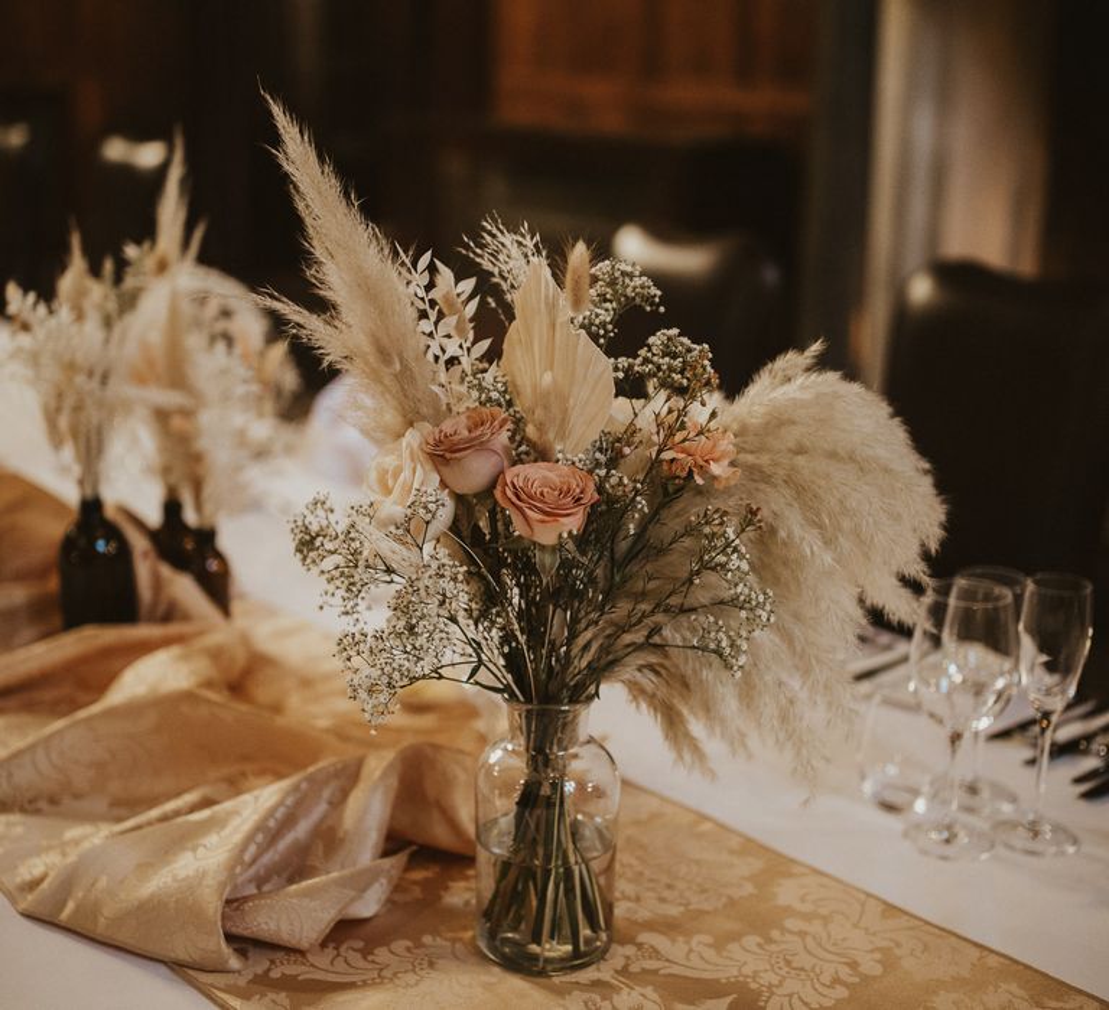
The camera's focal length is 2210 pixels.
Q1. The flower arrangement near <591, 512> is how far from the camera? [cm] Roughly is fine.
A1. 139

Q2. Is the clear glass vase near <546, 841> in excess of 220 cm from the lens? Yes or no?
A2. no

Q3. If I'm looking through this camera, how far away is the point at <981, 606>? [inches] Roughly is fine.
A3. 62

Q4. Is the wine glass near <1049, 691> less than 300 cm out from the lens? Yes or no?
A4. yes

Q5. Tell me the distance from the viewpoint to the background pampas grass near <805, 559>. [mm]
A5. 1411

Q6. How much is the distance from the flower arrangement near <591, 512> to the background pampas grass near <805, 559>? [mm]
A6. 141

